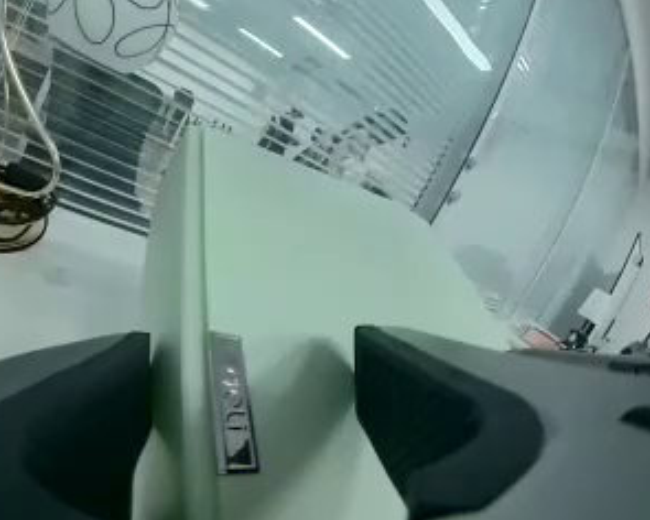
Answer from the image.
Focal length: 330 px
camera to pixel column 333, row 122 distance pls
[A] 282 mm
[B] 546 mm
[B]

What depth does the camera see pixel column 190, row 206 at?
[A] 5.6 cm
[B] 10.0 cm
[B]

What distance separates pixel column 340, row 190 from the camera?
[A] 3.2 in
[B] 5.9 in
[B]

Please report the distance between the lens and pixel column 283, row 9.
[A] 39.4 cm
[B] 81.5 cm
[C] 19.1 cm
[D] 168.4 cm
[A]

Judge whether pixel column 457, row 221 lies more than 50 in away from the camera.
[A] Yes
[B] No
[B]

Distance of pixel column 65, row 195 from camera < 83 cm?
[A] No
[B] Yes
[B]

